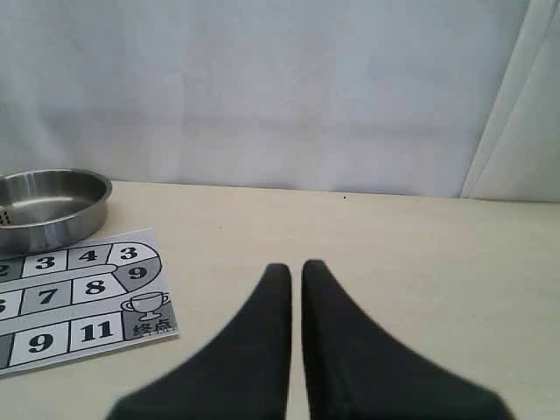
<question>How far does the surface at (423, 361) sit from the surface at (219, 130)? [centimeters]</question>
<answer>64.5 cm</answer>
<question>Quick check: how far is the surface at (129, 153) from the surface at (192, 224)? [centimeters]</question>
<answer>20.0 cm</answer>
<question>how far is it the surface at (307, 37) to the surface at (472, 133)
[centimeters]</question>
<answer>30.1 cm</answer>
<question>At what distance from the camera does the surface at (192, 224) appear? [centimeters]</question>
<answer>59.6 cm</answer>
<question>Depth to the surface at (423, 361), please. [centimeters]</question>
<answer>6.7 cm</answer>
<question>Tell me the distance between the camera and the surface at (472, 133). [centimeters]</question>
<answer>68.6 cm</answer>
